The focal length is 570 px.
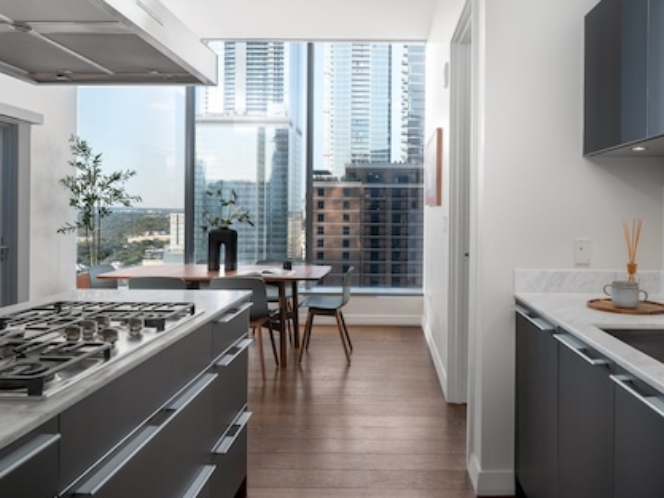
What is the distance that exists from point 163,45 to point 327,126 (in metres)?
4.54

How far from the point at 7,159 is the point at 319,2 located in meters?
2.84

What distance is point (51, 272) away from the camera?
530 centimetres

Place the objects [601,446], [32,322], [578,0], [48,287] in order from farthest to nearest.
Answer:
[48,287] → [578,0] → [32,322] → [601,446]

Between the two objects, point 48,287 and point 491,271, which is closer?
point 491,271

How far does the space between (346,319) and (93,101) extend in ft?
11.6

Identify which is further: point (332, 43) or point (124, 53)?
point (332, 43)

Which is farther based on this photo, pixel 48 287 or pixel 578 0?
pixel 48 287

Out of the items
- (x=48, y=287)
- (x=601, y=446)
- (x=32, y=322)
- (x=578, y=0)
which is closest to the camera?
(x=601, y=446)

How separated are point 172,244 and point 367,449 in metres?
4.12

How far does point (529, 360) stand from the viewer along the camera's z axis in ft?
6.95

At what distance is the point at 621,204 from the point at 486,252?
60 cm

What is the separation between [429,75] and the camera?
517 centimetres

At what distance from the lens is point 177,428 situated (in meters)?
1.70

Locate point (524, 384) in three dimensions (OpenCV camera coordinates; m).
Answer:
(0.75, 0.53, 2.20)

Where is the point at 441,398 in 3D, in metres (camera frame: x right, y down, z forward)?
(0.71, 0.96, 3.67)

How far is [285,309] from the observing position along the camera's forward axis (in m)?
4.65

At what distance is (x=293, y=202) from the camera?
6.33 m

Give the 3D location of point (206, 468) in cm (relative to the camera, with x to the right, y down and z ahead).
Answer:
(-40, 71, 196)

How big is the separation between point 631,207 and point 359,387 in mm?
2266

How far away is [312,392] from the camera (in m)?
3.85

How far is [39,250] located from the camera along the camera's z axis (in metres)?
5.08

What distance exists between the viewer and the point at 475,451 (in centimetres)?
252
